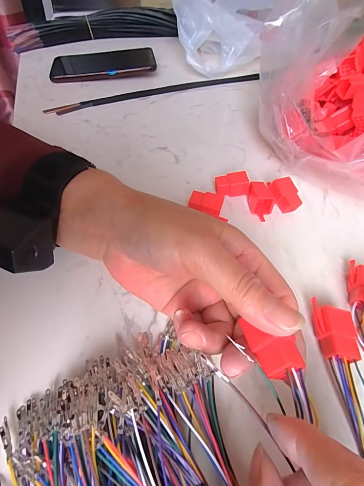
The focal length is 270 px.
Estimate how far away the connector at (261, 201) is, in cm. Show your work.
Opposite edges: (261, 181), (261, 221)
Real size: about 3.8 cm
Size in the image = 221 - 181 = 40 px
Distance from the camera = focal length * real size / size in the image = 270 * 3.8 / 40 = 25.6 cm
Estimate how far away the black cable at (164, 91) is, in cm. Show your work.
Opposite edges: (43, 113), (259, 75)
Real size: about 32.0 cm
Size in the image = sqrt((259 - 43)^2 + (113 - 75)^2) = 219 px
Distance from the camera = focal length * real size / size in the image = 270 * 32.0 / 219 = 39.5 cm
